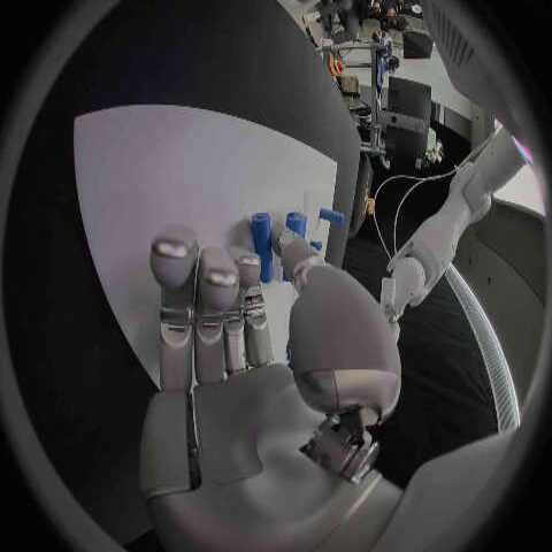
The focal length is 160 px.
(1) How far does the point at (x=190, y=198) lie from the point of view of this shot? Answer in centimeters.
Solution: 9.2 centimeters.
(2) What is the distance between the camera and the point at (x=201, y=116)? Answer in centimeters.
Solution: 7.7 centimeters.
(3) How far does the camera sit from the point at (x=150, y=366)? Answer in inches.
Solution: 3.6 inches.
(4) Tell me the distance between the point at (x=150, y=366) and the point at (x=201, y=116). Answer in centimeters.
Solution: 15.4 centimeters.
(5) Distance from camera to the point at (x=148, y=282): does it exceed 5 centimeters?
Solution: Yep.
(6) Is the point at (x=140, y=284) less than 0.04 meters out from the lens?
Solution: Nope.
